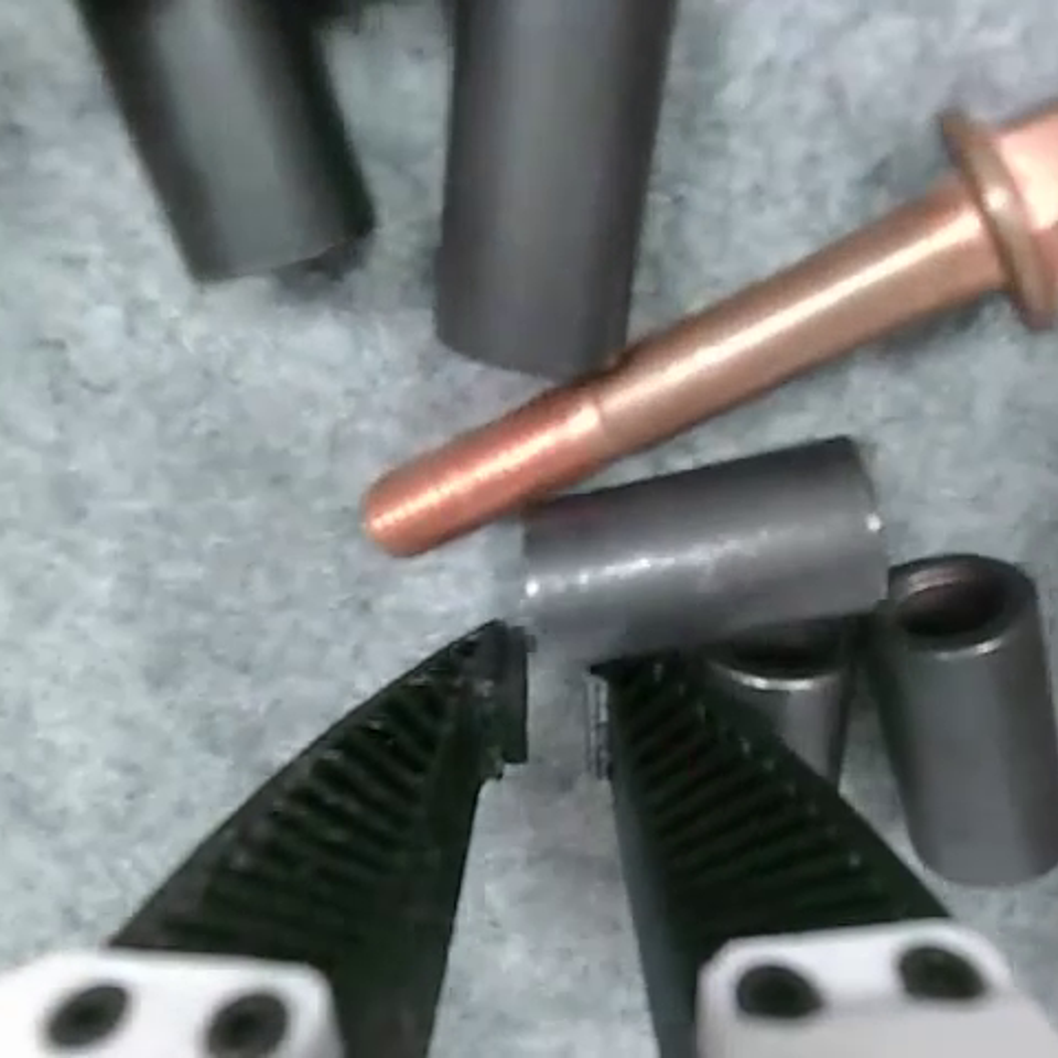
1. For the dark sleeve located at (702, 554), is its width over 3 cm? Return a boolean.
False
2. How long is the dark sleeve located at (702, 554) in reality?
3.5 cm
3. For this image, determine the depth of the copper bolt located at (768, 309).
9.0 cm
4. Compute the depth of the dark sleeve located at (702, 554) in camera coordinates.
9.7 cm
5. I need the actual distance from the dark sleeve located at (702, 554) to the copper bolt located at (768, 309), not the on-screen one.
2.4 cm
